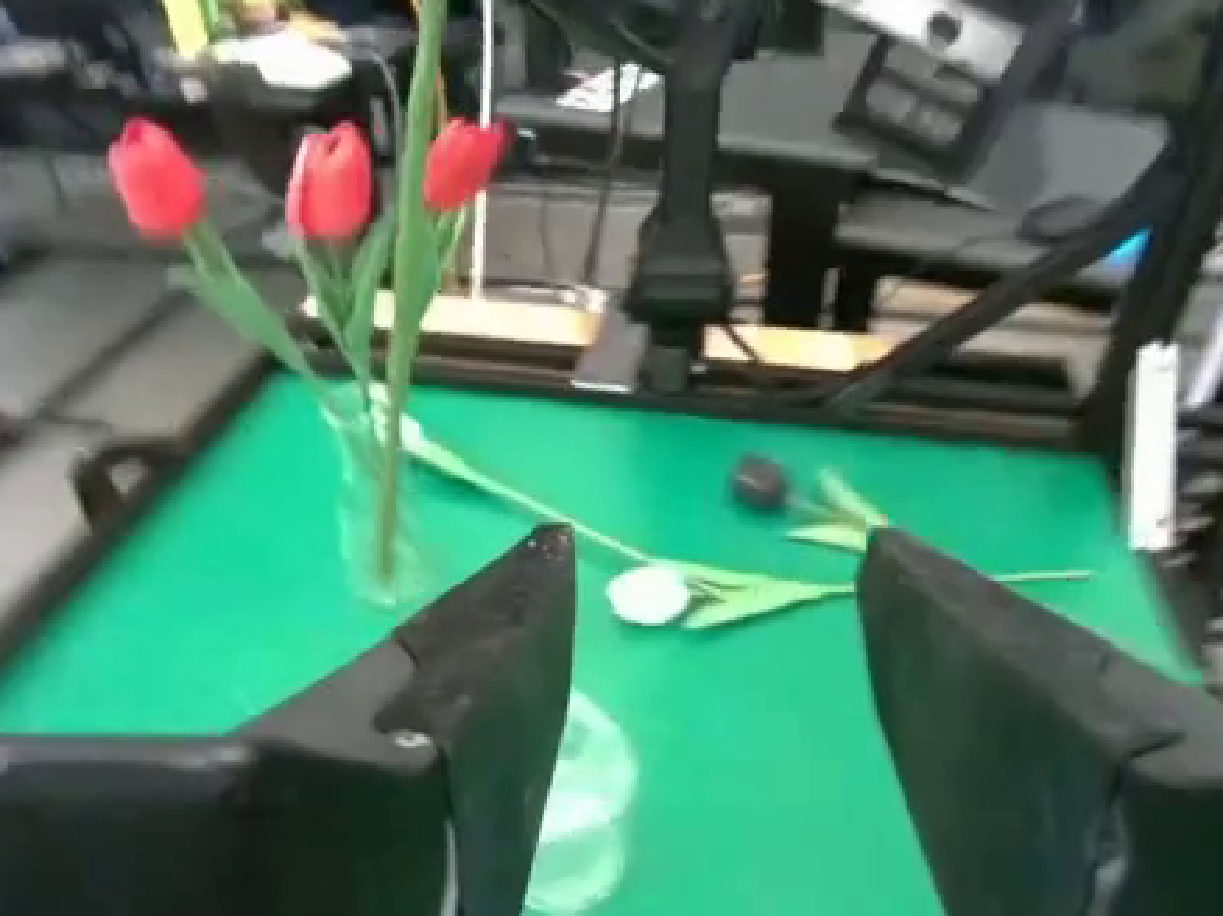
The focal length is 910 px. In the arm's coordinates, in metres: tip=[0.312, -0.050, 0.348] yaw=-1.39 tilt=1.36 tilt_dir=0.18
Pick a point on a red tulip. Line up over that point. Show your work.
Red tulip: pixel (157, 177)
Going straight down, the gripper lands: below the image
Offset right in the image ~ -0.209 m
Offset up in the image ~ 0.292 m
Image right, in the arm's axes = (cos(yaw), sin(yaw)) = (cos(-1.39), sin(-1.39)) = (0.180, -0.984)
Image up, in the arm's axes = (-sin(yaw), cos(yaw)) = (0.984, 0.180)
Move = offset right * image right + offset up * image up = -0.209 * (0.180, -0.984) + 0.292 * (0.984, 0.180) = (0.250, 0.258) m
Goal = tip + move = (0.312, -0.050) + (0.250, 0.258) = (0.562, 0.208) m
Length of the move = sqrt(0.250**2 + 0.258**2) = 0.359 m
Lined up before the move (within 0.02 m)? 0.359 >= 0.02, so no
